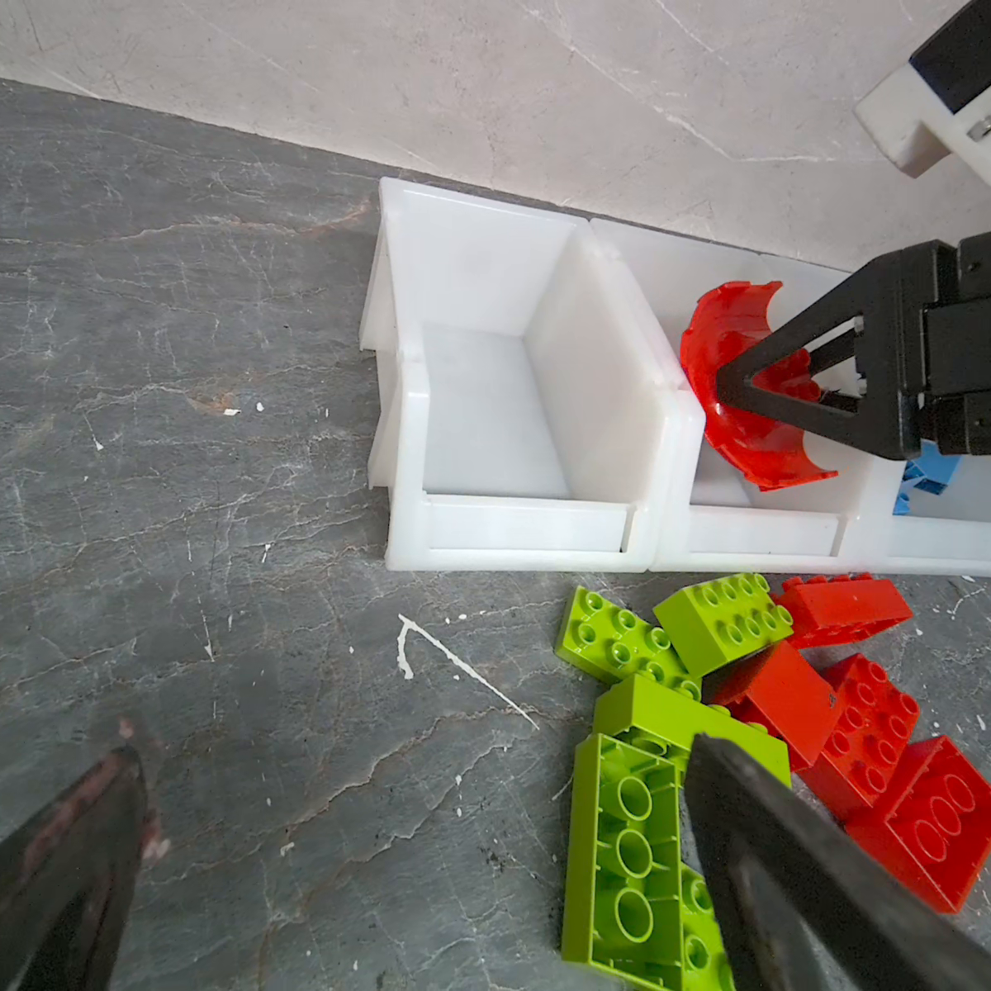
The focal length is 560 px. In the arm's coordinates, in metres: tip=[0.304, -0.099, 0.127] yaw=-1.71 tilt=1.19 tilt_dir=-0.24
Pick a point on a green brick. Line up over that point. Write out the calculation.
Green brick: pixel (718, 617)
Spot straight below the gripper: (335, 887)
Error right in the image: about 0.156 m
Error up in the image: about 0.091 m
Image right, in the arm's axes = (cos(yaw), sin(yaw)) = (cos(-1.71), sin(-1.71)) = (-0.139, -0.990)
Image up, in the arm's axes = (-sin(yaw), cos(yaw)) = (0.990, -0.139)
Move = error right * image right + error up * image up = 0.156 * (-0.139, -0.990) + 0.091 * (0.990, -0.139) = (0.068, -0.167) m
New position = tip + move = (0.304, -0.099) + (0.068, -0.167) = (0.372, -0.266) m
Length of the move = sqrt(0.068^2 + (-0.167)^2) = 0.180 m
Already lined up (within 0.02 m)? 0.180 >= 0.02, so no
